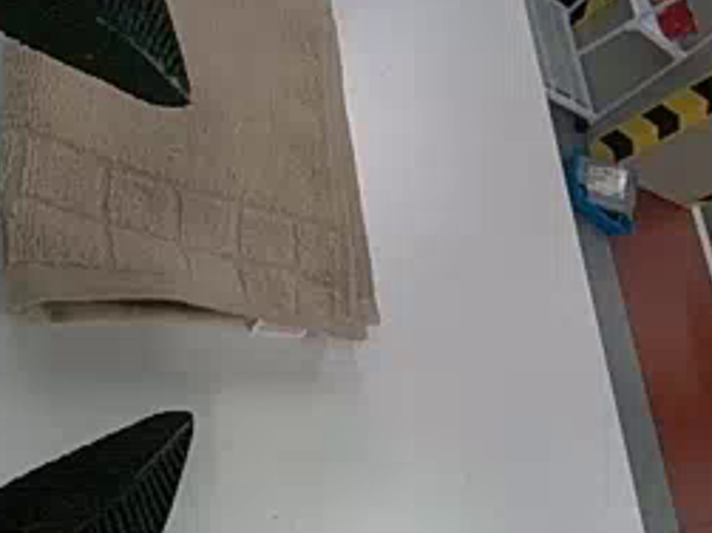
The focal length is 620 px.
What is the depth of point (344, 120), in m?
0.355
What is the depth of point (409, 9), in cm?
45.3
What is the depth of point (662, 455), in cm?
200.5
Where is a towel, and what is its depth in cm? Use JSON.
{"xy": [180, 214], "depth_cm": 26.4}
